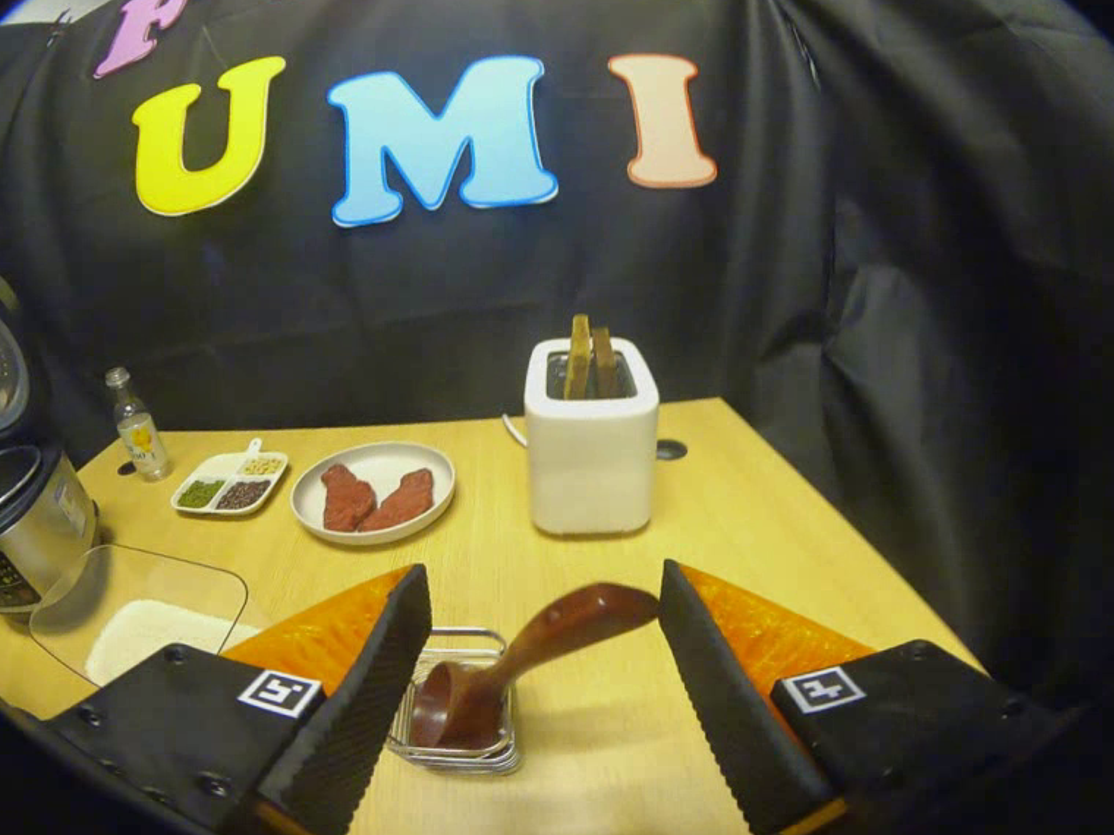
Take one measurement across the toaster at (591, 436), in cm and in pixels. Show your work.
True size ≈ 11.1 cm
Edge pixels: (526, 436), (655, 436)
Size in pixels = 655 - 526 = 129 px
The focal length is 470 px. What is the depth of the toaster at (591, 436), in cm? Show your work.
Distance = focal length · true size / size in pixels = 470 · 11.1 / 129 = 40.4 cm
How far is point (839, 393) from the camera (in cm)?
71.6
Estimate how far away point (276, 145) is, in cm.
59.4
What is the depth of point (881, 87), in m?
0.501
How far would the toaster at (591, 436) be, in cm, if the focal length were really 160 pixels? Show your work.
Distance = focal length · true size / size in pixels = 160 · 11.1 / 129 = 13.8 cm
